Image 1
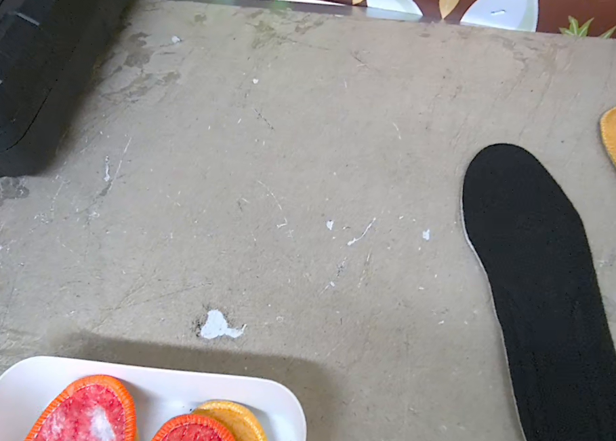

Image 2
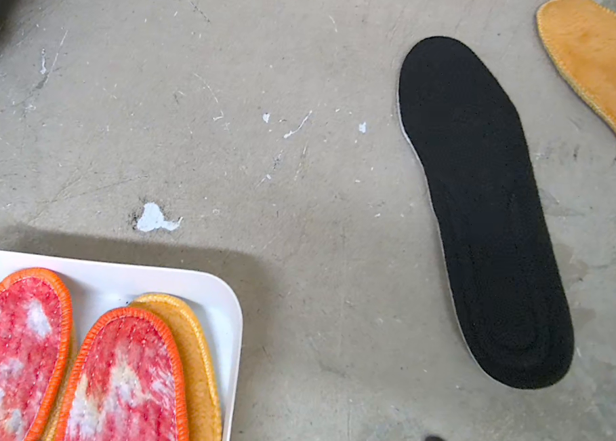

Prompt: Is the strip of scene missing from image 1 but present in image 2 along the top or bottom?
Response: bottom

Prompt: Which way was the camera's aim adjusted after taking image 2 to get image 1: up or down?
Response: up

